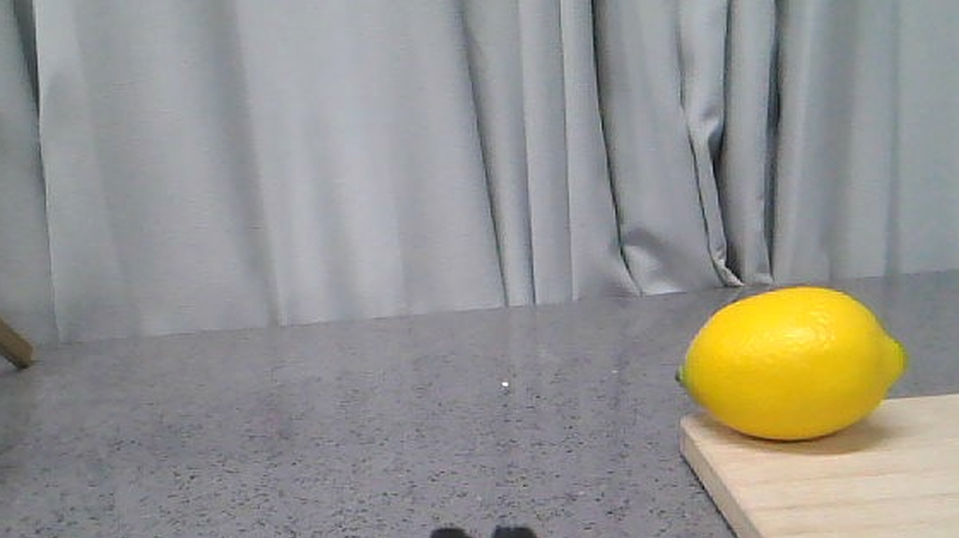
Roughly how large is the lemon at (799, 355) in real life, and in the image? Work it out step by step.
Actual size ≈ 7.5 cm
Edge pixels: (729, 425), (856, 299)
Size in pixels = √((856 - 729)² + (425 - 299)²) = 179 px
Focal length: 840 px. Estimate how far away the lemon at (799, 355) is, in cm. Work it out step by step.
Distance from the camera = focal length × actual size / size in pixels = 840 × 7.5 / 179 = 35.2 cm
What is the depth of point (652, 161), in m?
0.69
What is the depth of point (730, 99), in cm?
67.6
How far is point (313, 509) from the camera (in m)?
0.39
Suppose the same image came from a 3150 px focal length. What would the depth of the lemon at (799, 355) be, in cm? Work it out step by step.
Distance from the camera = focal length × actual size / size in pixels = 3150 × 7.5 / 179 = 132.0 cm
